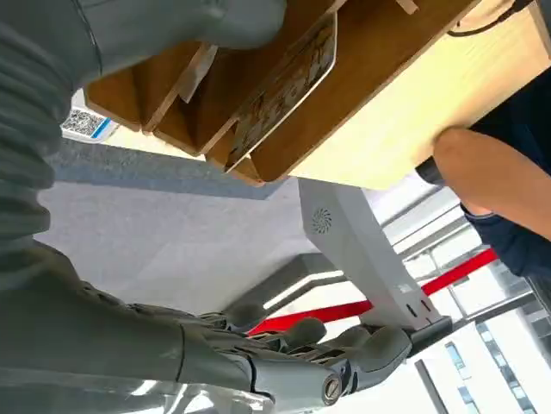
Q1. how far away is the spot at pixel [106, 95] from the camera in this shot
Tell me briefly.
A1. The spot at pixel [106, 95] sits 0.5 feet from the camera.

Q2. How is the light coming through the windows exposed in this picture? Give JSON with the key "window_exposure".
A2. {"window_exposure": "very bright and partly washed out"}

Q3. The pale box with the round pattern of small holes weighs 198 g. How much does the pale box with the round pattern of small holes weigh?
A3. 198 g

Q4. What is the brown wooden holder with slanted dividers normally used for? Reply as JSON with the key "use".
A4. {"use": "holding and sorting flat items upright"}

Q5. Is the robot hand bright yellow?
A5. No, it's grey.

Q6. Range to the card near [287, 86]? Tell me briefly.
A6. The card near [287, 86] sits 0.4 feet from the camera.

